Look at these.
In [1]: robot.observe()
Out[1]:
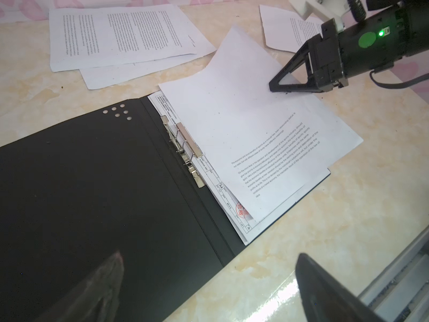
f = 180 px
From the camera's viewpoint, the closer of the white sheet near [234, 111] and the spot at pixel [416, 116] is the white sheet near [234, 111].
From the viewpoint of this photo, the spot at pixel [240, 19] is 53.0 cm away.
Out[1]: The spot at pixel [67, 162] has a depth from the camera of 25.9 cm.
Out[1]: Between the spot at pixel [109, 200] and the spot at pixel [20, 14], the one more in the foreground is the spot at pixel [109, 200].
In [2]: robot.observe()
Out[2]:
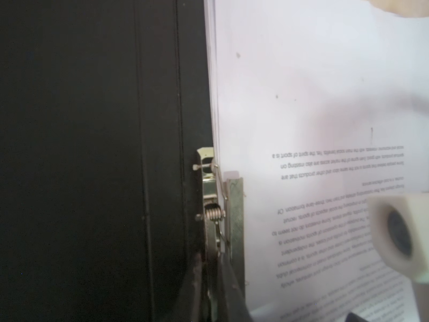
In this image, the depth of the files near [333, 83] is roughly 13.1 cm.
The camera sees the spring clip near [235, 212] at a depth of 9.8 cm.
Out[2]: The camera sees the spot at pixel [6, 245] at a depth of 6.4 cm.
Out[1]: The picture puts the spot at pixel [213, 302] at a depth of 22.4 cm.
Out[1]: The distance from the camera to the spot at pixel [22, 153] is 25.4 cm.
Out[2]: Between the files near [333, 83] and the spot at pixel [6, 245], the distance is 19.2 cm.
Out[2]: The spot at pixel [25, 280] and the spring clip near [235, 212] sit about 8.9 cm from each other.
